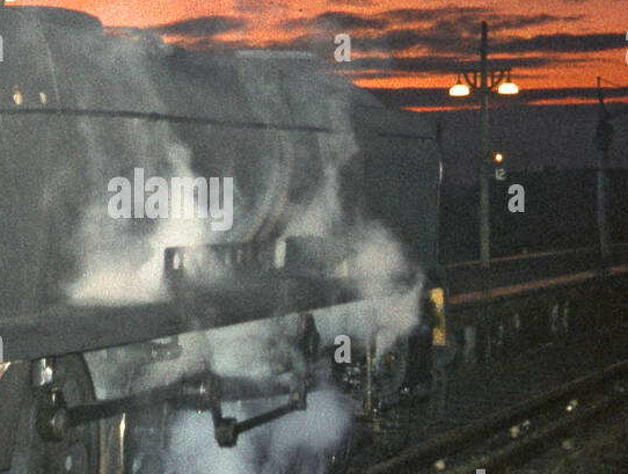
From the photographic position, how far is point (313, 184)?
12.0 m

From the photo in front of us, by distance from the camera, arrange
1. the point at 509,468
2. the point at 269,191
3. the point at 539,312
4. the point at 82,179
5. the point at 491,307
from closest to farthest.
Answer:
the point at 82,179 < the point at 269,191 < the point at 509,468 < the point at 491,307 < the point at 539,312

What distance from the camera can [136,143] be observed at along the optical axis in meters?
8.83

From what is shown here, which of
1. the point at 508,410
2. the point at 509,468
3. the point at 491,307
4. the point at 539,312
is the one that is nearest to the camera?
the point at 509,468

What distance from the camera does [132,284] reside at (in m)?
9.00

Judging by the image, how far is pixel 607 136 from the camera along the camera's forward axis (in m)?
33.3

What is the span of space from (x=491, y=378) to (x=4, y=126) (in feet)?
47.5

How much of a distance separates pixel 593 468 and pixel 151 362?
608 centimetres

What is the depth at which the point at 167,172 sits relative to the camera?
30.4ft

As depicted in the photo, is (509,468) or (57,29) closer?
(57,29)

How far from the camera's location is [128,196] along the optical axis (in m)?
8.78

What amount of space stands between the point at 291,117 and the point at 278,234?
100 cm

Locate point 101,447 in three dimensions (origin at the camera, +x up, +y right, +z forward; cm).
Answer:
(-140, -141, 890)

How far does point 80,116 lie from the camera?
8.18m

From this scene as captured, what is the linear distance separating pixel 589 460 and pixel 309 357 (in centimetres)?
367

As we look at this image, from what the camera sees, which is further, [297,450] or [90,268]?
[297,450]

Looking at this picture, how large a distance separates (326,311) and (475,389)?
7.54m

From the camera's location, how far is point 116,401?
28.4 feet

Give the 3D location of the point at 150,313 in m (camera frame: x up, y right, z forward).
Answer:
(-0.50, -1.08, 8.84)

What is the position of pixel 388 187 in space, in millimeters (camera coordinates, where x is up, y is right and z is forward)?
(508, 754, 13987)

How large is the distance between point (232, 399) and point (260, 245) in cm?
150

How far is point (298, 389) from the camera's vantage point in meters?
11.5
